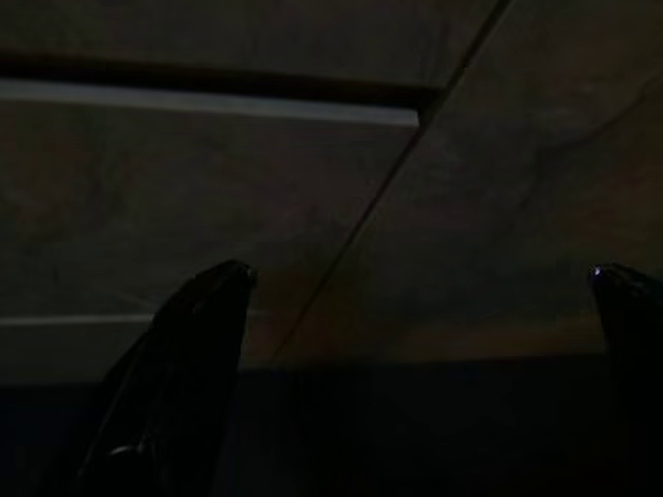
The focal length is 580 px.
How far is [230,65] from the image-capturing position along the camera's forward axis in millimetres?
164

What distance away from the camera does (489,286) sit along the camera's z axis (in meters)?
0.40

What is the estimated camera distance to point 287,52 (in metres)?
0.16

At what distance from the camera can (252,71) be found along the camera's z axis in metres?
0.17

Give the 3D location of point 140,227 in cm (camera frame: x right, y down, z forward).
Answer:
(-8.6, -1.0, 26.3)

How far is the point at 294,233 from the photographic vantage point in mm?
283

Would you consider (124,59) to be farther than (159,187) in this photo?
No

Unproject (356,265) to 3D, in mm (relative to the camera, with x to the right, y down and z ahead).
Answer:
(15, 10, 336)

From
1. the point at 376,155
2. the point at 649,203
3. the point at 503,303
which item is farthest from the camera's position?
the point at 503,303

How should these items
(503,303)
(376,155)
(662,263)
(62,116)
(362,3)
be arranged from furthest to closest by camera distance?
(503,303), (662,263), (376,155), (62,116), (362,3)

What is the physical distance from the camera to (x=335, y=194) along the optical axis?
0.813 feet

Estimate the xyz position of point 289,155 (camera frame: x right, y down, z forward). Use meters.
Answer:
(-0.016, -0.035, 0.214)

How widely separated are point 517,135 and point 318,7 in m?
0.10

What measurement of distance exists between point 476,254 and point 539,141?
0.12 m

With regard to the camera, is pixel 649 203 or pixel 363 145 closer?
pixel 363 145

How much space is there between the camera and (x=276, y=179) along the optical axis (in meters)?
0.23

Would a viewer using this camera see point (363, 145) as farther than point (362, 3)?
Yes

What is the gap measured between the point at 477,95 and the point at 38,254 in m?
0.22

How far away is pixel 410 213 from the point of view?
272mm

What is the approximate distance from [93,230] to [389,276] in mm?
176

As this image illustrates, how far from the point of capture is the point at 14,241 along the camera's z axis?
0.27m

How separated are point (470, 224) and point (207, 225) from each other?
0.430 feet

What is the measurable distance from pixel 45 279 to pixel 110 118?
6.47 inches
